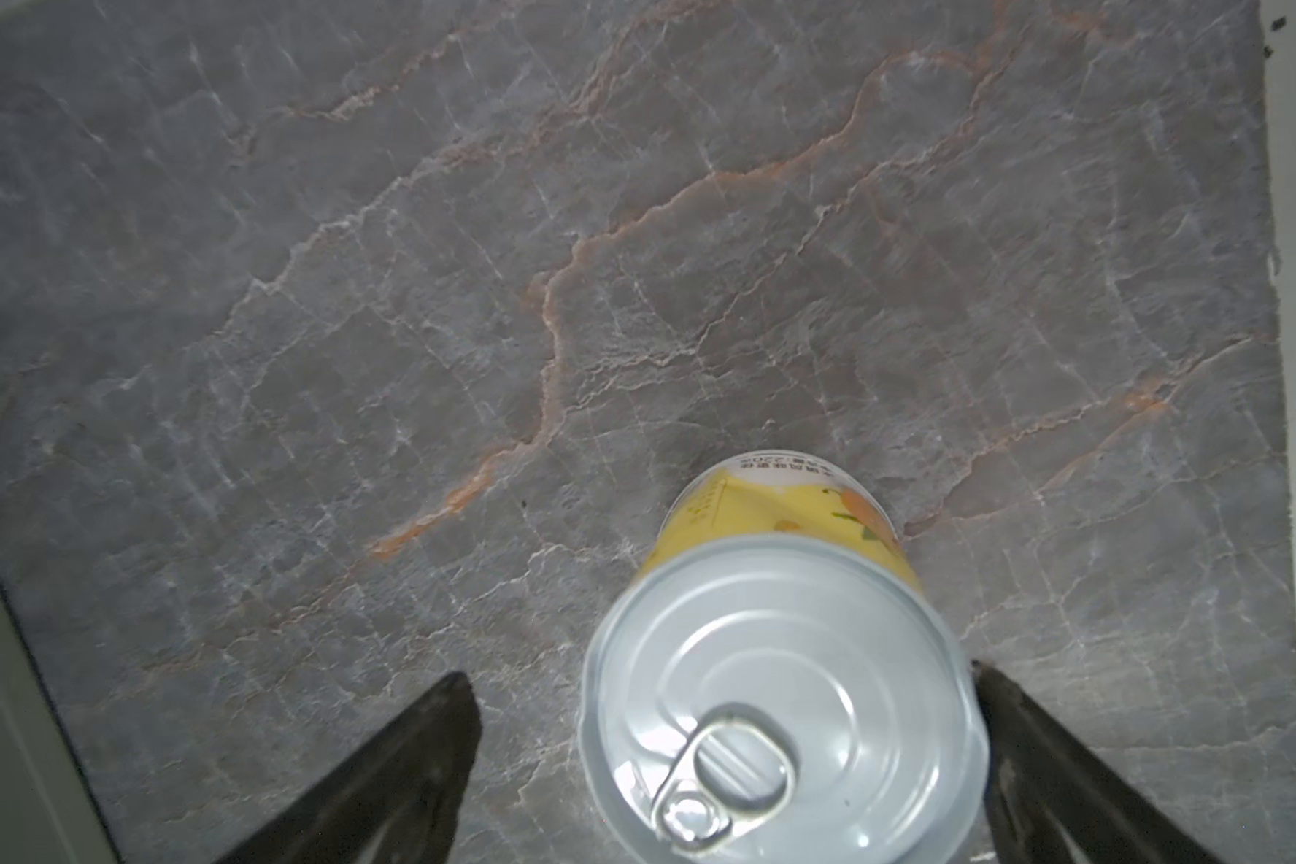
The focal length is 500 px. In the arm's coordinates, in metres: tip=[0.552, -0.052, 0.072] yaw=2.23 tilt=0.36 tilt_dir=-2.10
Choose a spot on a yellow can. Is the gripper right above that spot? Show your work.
Yellow can: at (781, 705)
Going straight down, the gripper lands at: (713, 703)
Error right in the image: about 0.013 m
Error up in the image: about 0.007 m
Image right, in the arm's axes = (cos(yaw), sin(yaw)) = (cos(2.23), sin(2.23)) = (-0.612, 0.790)
Image up, in the arm's axes = (-sin(yaw), cos(yaw)) = (-0.790, -0.612)
Move = error right * image right + error up * image up = 0.013 * (-0.612, 0.790) + 0.007 * (-0.790, -0.612) = (-0.013, 0.006) m
Target = tip + move = (0.552, -0.052) + (-0.013, 0.006) = (0.539, -0.046) m
Length of the move = sqrt((-0.013)^2 + 0.006^2) = 0.014 m
Lined up (within 0.02 m)? 0.014 < 0.02, so yes
